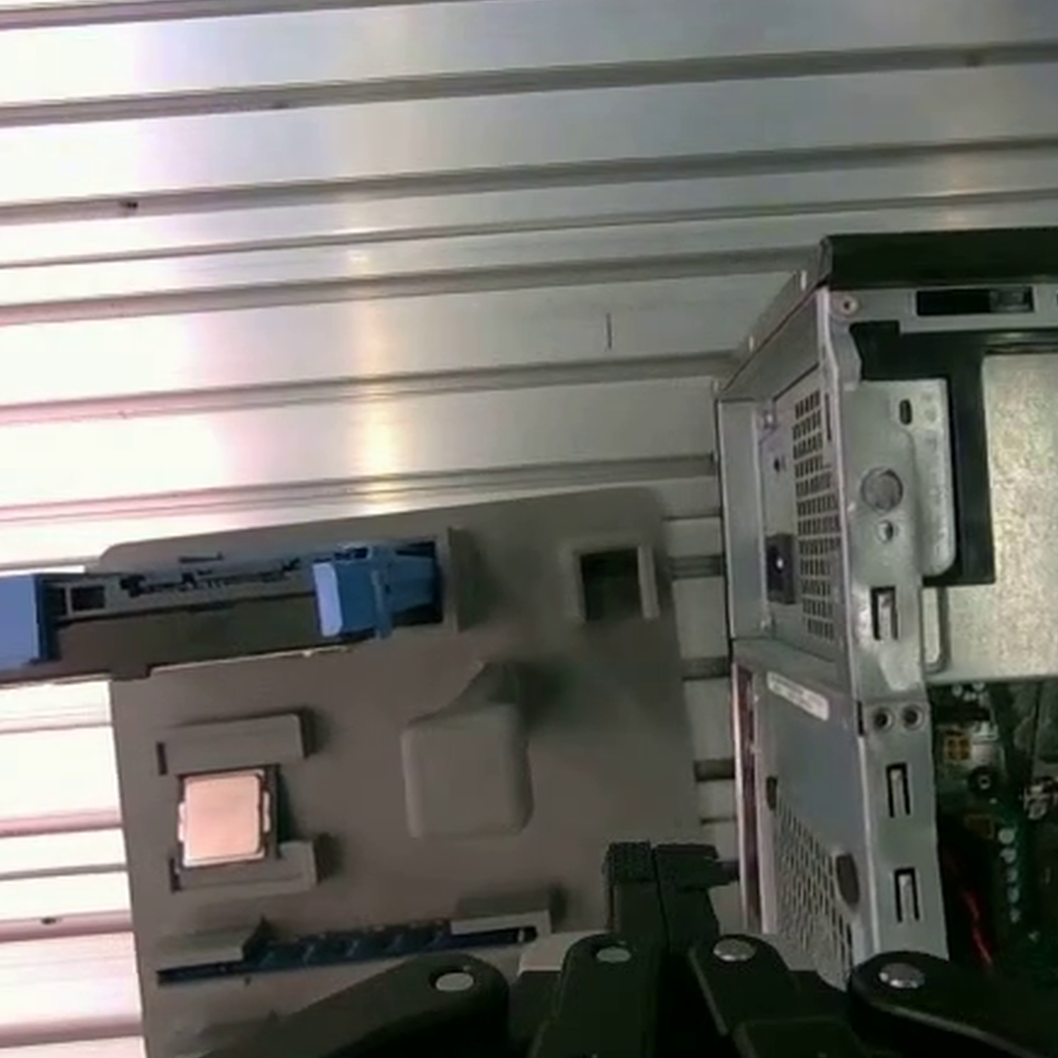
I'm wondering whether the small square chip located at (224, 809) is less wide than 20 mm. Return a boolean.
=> false
